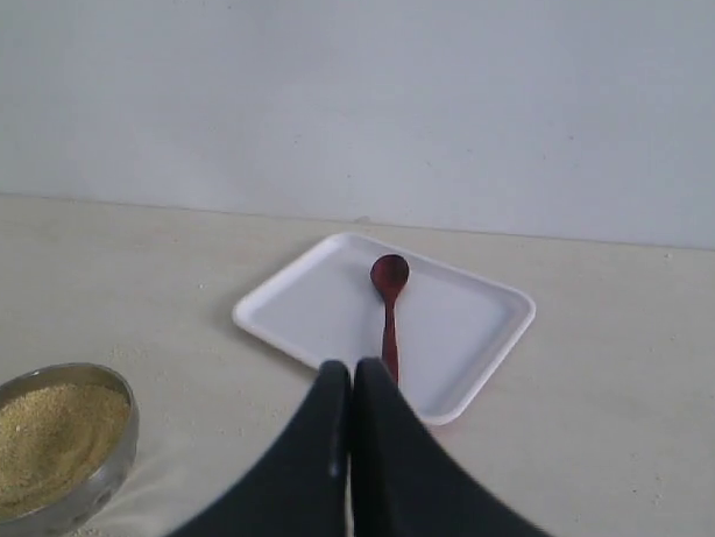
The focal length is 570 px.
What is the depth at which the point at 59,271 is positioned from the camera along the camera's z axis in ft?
2.258

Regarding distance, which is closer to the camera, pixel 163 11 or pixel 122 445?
pixel 122 445

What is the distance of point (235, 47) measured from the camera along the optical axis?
61.0 cm

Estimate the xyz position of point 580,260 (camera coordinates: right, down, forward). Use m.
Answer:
(0.241, -0.009, 0.625)

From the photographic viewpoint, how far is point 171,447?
46.7cm

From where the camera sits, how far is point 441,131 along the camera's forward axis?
0.615 meters

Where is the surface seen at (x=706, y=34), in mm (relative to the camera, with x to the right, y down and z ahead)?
(302, -203, 494)

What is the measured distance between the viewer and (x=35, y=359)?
56.6cm

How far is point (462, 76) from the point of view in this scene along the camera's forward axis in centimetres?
57.0

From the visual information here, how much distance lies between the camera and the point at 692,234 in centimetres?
62.2

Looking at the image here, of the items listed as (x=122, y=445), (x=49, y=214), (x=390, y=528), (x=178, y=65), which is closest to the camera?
(x=390, y=528)

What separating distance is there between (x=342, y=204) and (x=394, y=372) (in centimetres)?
27.2

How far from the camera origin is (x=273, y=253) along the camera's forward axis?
683 millimetres

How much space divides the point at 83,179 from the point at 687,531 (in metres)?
0.777

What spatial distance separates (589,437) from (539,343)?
0.340 ft

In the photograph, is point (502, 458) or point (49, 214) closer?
point (502, 458)

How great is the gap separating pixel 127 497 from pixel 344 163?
0.408 m
